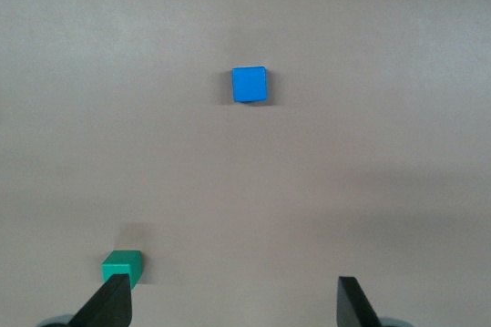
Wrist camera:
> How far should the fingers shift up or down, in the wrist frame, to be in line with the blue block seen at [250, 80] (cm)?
Up 13.0 cm
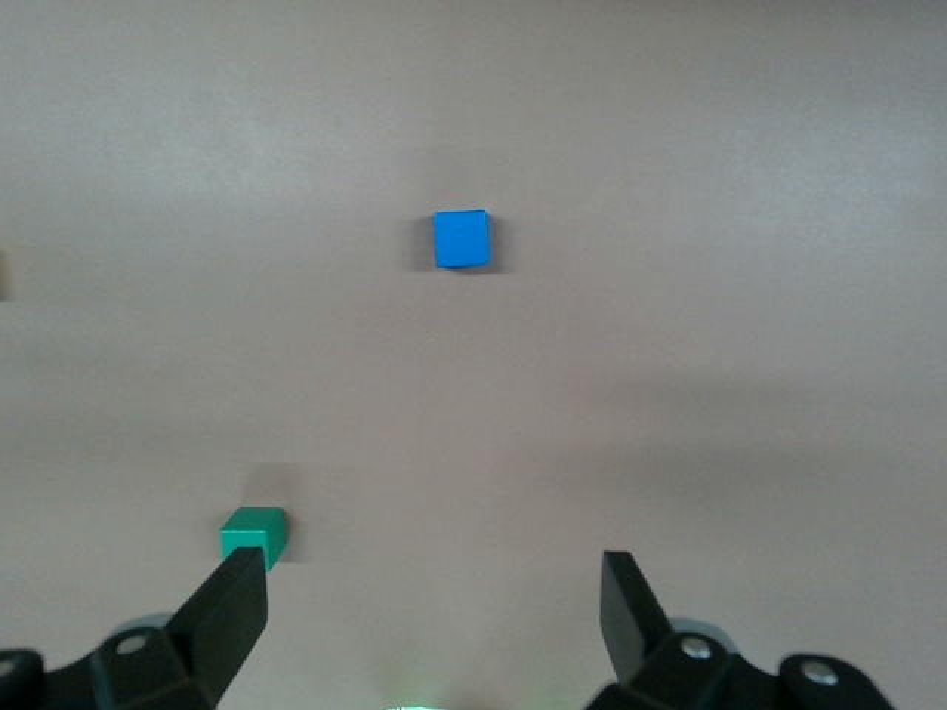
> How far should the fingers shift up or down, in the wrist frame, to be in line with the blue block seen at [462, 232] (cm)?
Up 13.0 cm
